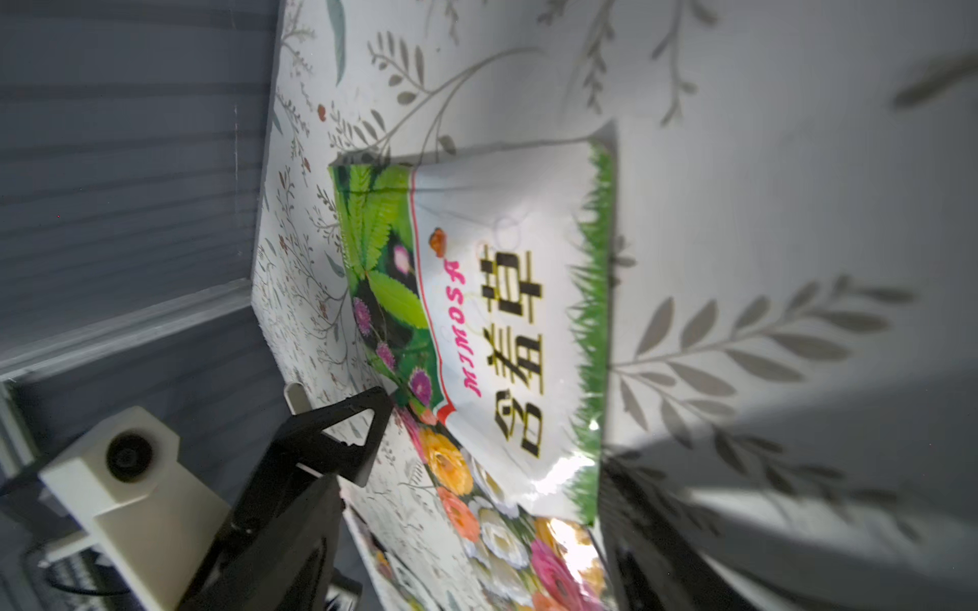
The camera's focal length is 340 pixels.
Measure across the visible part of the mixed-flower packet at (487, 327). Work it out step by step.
Physical size ≈ 12.1 cm
Endpoints: (470, 157), (505, 497)
Apparent size = √((505 − 470)² + (497 − 157)²) = 342 px
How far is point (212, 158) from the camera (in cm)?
30.0
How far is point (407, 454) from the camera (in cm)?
22.9
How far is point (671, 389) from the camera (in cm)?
7.1
